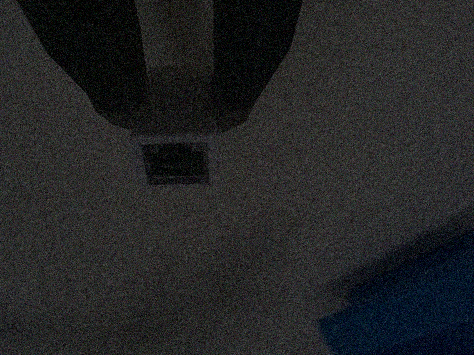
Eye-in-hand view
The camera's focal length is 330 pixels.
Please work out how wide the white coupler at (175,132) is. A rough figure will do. 2 centimeters.
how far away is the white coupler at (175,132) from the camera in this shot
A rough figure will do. 8 centimeters.
